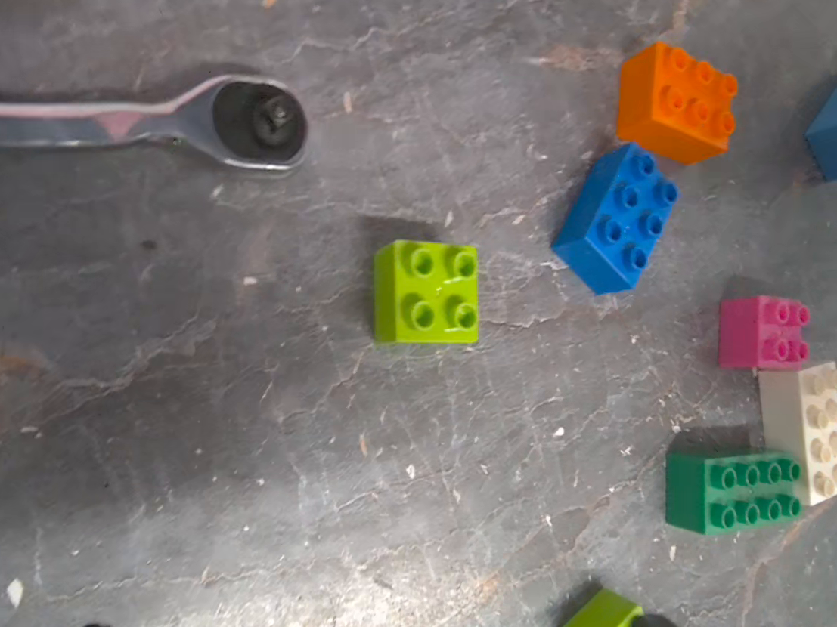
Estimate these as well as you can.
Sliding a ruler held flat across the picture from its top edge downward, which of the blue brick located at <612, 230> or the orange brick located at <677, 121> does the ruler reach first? the orange brick
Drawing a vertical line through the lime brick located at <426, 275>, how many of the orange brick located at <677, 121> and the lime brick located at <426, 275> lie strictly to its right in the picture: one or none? one
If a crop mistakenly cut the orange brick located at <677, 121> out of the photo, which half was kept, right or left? left
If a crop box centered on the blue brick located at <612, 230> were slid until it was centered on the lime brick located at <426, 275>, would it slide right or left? left
